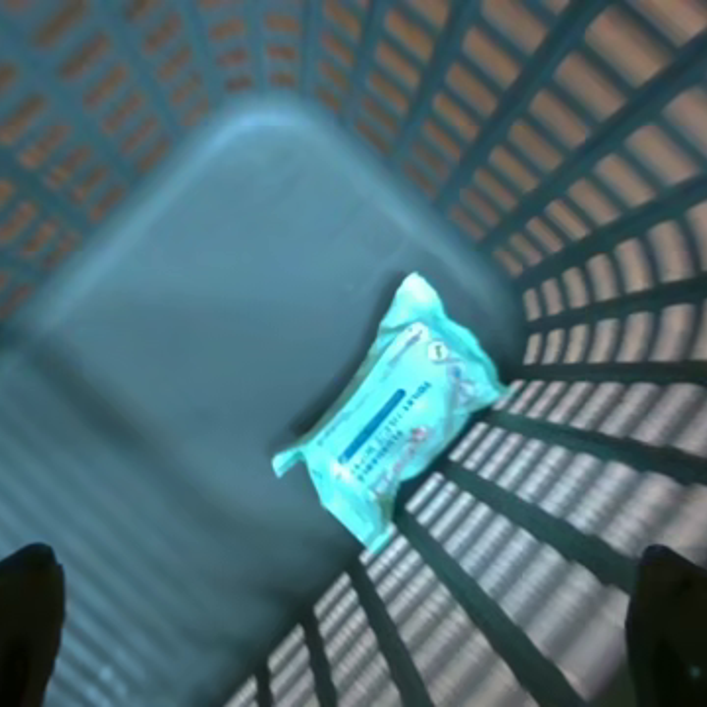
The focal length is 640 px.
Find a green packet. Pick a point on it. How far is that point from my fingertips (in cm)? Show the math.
Where the fingertips would meet: at (330, 582), depth: about 9.5 cm
Green packet: at (427, 381), depth: about 33.5 cm
Forward = object depth - fingertip depth = 33.5 - 9.5 = 24.0 cm
Right of the fingertips: about 4.8 cm
Down from the fingertips: about -2.0 cm
Distance = sqrt(forward^2 + right^2 + down^2) = sqrt(24.0^2 + 4.8^2 + (-2.0)^2) = 24.6 cm
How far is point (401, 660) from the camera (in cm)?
22.9
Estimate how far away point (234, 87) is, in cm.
35.3
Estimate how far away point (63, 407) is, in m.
0.362
